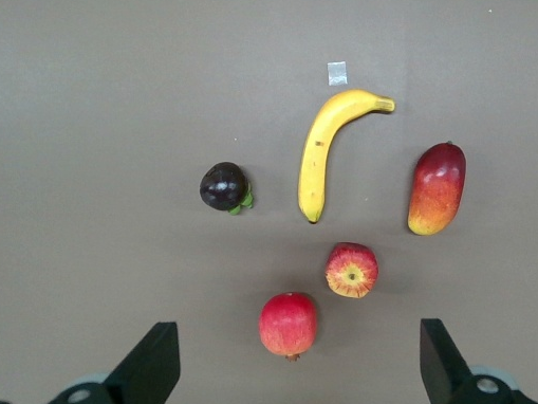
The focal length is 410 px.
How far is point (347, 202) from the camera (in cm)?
55.9
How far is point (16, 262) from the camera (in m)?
0.583
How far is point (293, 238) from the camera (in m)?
0.565
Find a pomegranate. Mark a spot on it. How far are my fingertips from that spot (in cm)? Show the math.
Where the fingertips would meet: at (302, 329), depth ≈ 16.4 cm
Pomegranate: at (290, 326), depth ≈ 50.7 cm
Ahead = object depth − fingertip depth = 50.7 − 16.4 = 34.3 cm
Right of the fingertips ≈ -3.6 cm
Down from the fingertips ≈ 12.6 cm
Total distance = √(ahead² + right² + down²) = √(34.3² + (-3.6)² + 12.6²) = 36.7 cm
